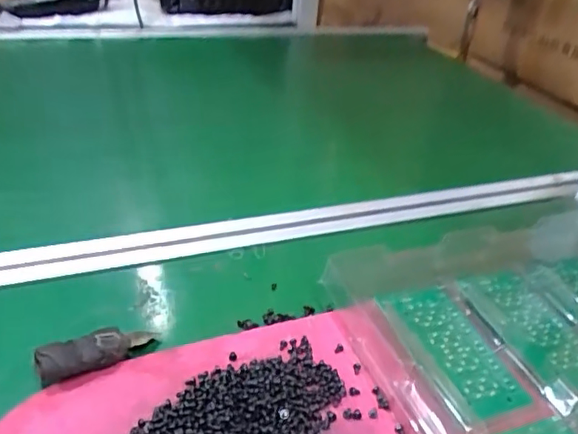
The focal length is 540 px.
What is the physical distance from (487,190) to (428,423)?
32.2cm

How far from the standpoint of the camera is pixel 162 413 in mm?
300

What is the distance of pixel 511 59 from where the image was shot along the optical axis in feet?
3.914

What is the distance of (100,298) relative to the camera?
386 mm

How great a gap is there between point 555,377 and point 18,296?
1.193 feet

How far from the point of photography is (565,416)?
1.005 feet

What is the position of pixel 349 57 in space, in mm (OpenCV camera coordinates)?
(110, -288, 970)

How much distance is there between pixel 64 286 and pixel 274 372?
17.6 centimetres

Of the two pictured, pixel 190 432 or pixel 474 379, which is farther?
pixel 474 379

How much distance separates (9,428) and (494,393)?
276 mm

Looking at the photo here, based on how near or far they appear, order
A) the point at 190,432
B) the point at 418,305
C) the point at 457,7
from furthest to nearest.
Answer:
the point at 457,7, the point at 418,305, the point at 190,432

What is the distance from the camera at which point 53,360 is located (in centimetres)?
31.1

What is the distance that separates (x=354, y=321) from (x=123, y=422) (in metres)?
0.160

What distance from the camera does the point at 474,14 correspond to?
1236 millimetres

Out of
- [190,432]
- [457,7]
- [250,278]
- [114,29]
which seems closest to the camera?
[190,432]

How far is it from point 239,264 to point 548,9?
95.7 cm

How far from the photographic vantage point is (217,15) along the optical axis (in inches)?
41.79

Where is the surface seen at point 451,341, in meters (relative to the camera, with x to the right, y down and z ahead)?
(0.106, 0.082, 0.351)

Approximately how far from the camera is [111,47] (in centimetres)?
86.1

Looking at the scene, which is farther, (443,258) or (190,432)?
(443,258)

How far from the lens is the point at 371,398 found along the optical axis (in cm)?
32.1

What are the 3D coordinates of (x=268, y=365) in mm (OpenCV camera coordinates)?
(-13, 91, 329)

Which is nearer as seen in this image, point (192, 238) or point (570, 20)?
point (192, 238)
